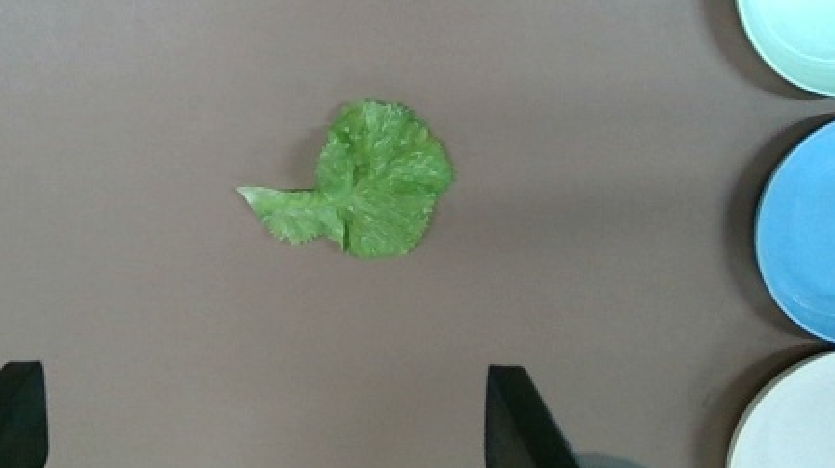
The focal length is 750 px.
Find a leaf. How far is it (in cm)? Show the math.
Pixel: (380, 170)
Opposite edges: (295, 243), (432, 134)
Apparent size = √((432 - 295)² + (243 - 134)²) = 175 px
Physical size ≈ 14.4 cm
Distance = focal length × physical size / apparent size = 750 × 14.4 / 175 = 61.7 cm
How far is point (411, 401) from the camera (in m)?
0.643
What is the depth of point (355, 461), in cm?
64.8
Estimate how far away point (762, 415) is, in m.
0.636
